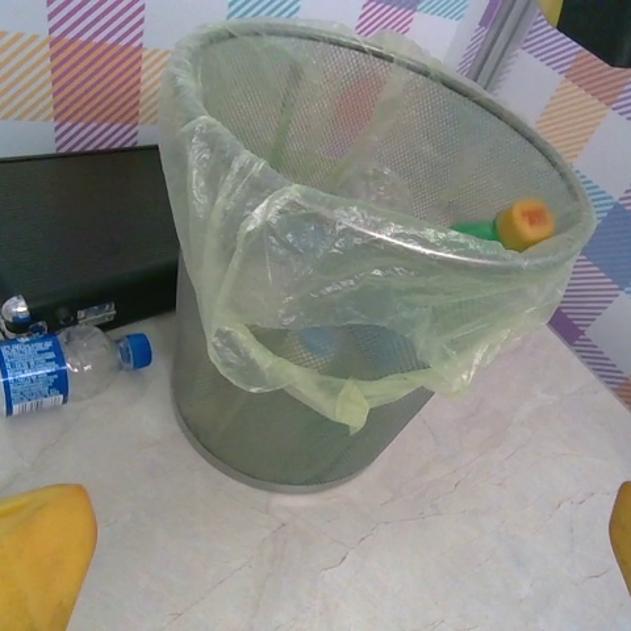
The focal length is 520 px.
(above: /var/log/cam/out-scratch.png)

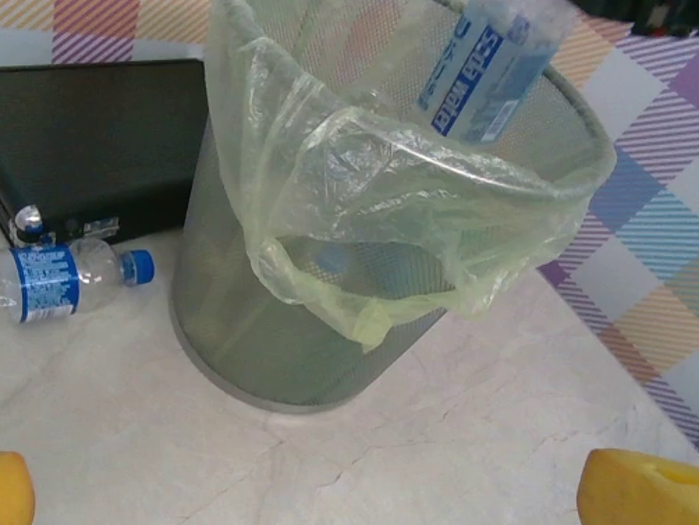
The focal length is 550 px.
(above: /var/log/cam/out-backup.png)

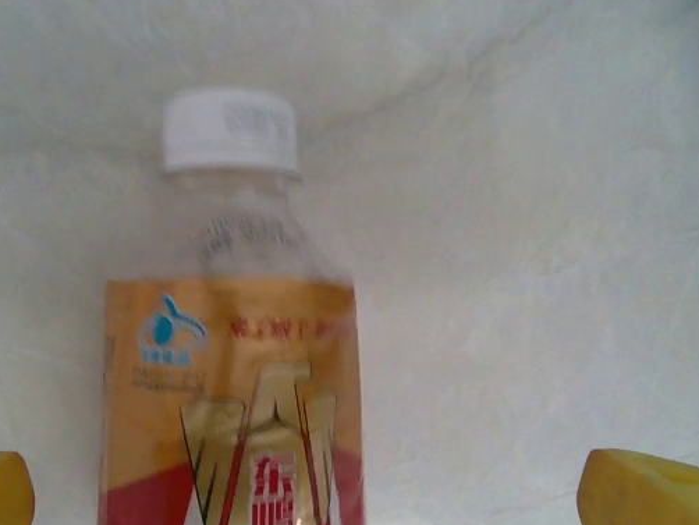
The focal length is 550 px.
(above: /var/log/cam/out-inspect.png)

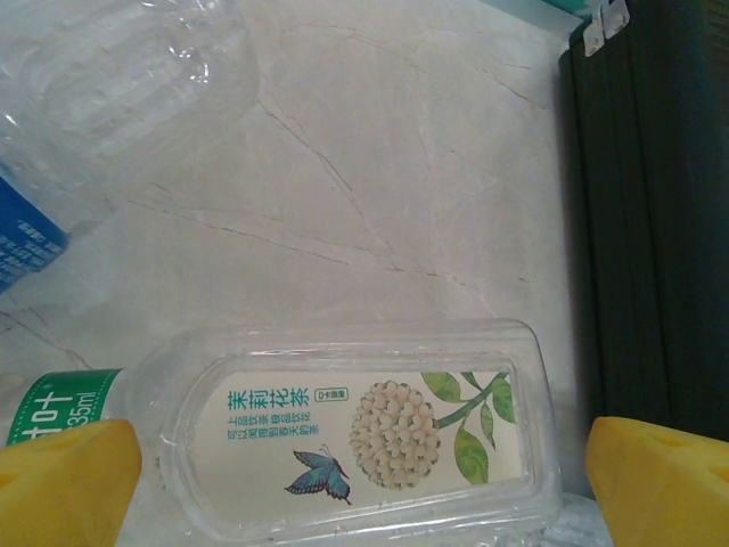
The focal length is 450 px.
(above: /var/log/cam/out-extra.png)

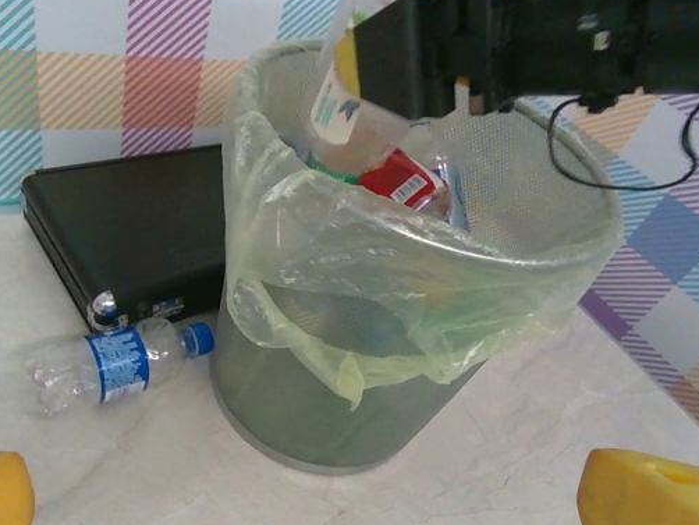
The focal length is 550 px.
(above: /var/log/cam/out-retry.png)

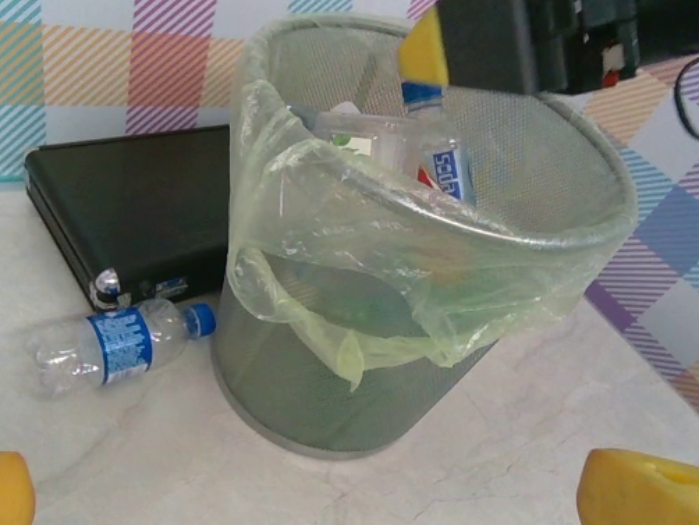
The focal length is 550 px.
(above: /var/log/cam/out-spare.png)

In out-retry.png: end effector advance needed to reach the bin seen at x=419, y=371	20 cm
